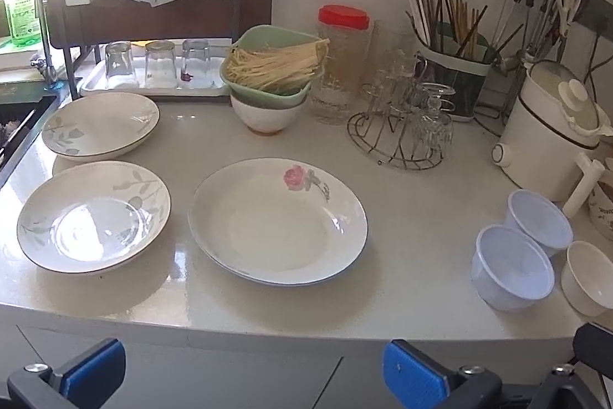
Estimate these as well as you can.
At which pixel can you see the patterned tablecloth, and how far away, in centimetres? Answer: patterned tablecloth not visible
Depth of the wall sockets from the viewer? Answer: not in the image
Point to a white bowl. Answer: (592, 277)
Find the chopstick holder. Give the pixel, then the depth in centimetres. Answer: (456, 70), 64.6 cm
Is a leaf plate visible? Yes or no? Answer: yes
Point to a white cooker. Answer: (553, 131)
